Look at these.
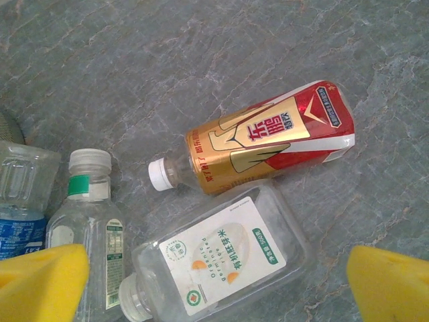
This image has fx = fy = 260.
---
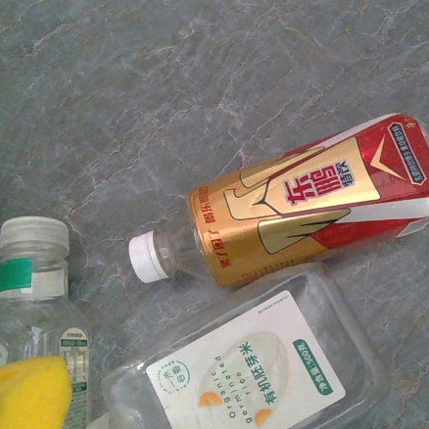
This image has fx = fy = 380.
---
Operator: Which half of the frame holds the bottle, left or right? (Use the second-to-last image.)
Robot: left
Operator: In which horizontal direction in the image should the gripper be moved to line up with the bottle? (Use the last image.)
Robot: left
